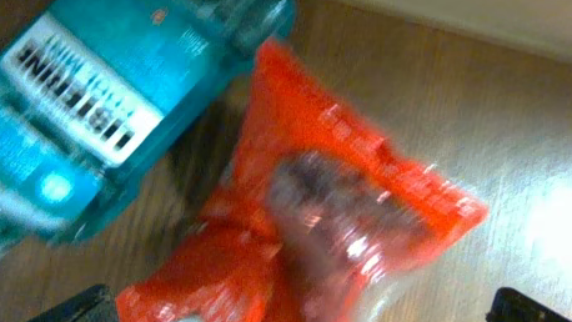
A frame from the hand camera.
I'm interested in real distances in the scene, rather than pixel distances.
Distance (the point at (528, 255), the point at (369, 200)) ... 0.110 metres
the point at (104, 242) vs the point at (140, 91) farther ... the point at (104, 242)
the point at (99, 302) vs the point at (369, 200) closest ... the point at (99, 302)
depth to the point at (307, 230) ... 0.140 metres
